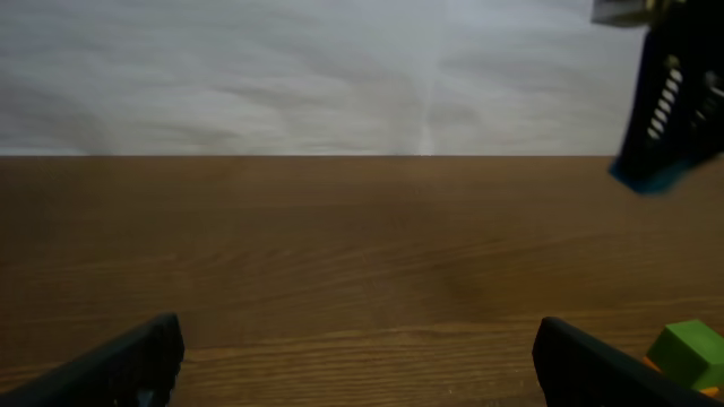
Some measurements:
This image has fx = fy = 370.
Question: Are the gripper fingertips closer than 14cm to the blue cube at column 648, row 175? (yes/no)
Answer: no

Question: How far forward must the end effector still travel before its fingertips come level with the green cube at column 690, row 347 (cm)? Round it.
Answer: 10

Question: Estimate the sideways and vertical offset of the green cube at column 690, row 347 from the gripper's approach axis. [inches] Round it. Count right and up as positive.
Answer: +8, -4

